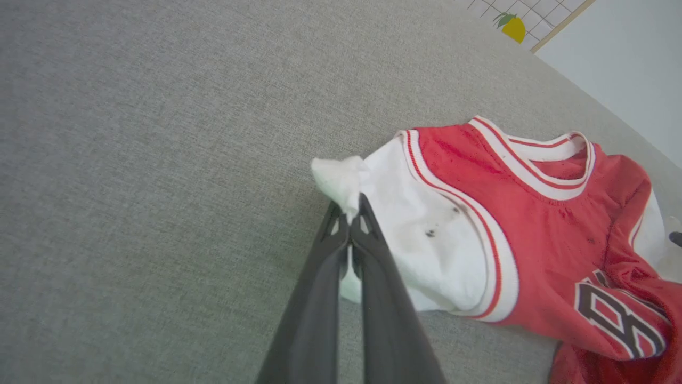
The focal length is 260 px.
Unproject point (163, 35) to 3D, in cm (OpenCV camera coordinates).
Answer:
(-11.0, -9.1, 15.6)

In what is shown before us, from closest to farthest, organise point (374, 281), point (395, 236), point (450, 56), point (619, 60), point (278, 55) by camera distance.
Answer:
point (374, 281) → point (395, 236) → point (278, 55) → point (450, 56) → point (619, 60)

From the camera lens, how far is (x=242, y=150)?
0.15 m

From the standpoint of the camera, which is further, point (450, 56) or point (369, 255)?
point (450, 56)

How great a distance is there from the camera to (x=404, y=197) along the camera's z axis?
0.480 feet

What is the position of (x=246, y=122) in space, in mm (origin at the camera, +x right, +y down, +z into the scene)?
(-55, -35, 152)

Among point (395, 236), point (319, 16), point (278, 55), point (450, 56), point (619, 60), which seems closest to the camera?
point (395, 236)

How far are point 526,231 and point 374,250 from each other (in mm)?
163

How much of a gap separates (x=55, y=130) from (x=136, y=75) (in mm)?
48

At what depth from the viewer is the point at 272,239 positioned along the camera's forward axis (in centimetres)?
13.7

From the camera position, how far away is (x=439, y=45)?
0.811 feet

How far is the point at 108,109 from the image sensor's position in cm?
13.1

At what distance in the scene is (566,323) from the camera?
14.2 centimetres

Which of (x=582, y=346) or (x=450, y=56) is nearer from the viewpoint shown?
(x=582, y=346)

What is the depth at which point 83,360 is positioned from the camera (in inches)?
3.96

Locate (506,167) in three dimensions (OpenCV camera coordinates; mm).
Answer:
(127, -12, 198)

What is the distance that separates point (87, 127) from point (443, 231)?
189 mm

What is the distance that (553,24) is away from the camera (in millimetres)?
712

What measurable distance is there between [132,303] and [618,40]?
1.36 meters

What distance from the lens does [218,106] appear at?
150 mm

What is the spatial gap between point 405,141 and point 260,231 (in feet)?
0.35

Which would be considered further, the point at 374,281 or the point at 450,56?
the point at 450,56

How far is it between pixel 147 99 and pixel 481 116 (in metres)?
0.24
